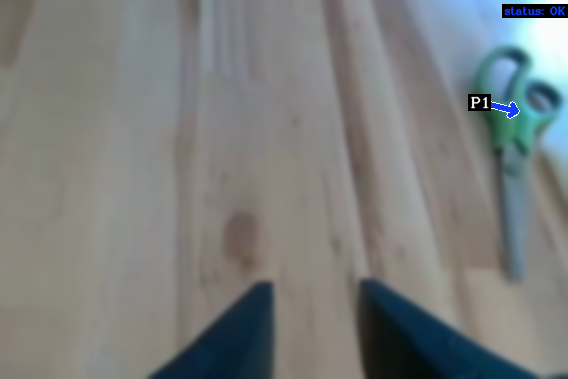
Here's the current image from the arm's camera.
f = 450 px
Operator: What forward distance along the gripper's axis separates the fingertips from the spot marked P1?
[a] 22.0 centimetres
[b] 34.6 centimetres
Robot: a
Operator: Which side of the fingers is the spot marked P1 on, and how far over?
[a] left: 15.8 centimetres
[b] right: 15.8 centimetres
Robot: b
